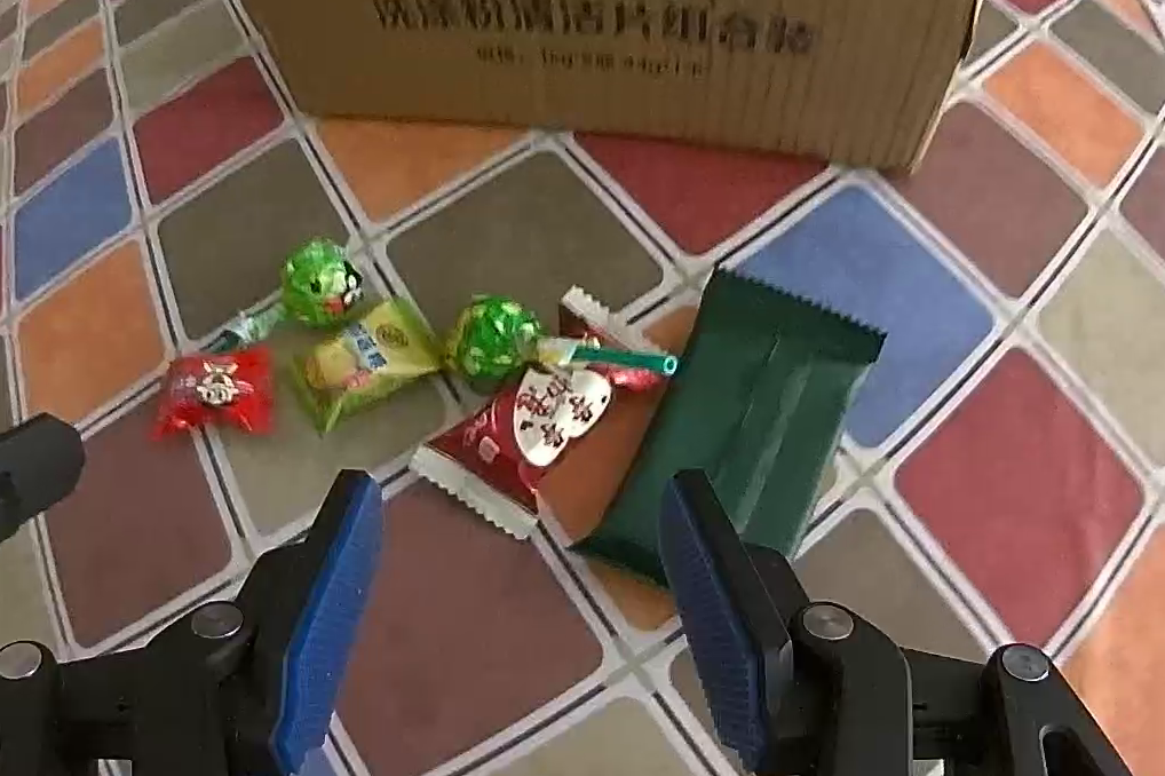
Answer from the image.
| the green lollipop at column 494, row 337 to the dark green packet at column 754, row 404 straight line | 0.067 m. |
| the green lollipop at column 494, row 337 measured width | 0.022 m. |
